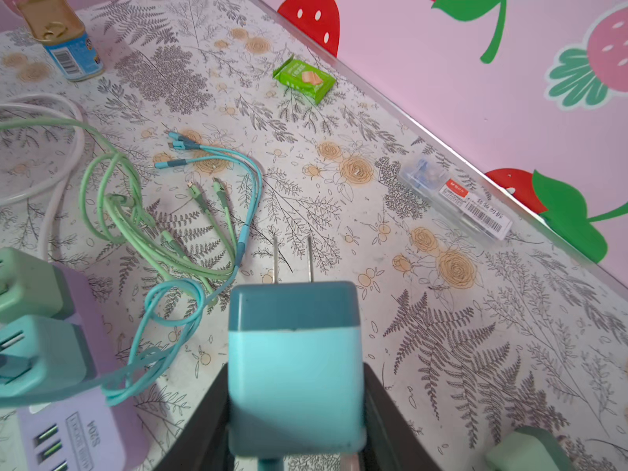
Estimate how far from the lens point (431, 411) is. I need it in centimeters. About 22.5cm.
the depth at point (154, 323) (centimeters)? About 22.2cm.
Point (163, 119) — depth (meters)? About 0.319m.
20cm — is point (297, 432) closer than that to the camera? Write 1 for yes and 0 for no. 1
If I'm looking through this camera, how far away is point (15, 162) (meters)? About 0.268m.
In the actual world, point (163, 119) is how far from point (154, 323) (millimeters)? About 235mm.
